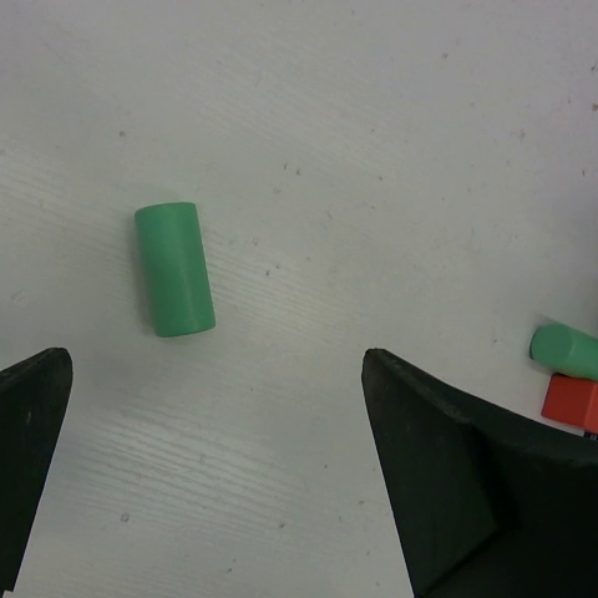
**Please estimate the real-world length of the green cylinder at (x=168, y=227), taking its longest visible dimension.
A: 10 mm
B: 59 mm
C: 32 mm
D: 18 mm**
B: 59 mm

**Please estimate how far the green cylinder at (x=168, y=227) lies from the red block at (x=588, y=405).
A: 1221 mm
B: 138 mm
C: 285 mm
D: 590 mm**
C: 285 mm

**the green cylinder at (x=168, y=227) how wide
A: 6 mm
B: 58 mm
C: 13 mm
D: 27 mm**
D: 27 mm

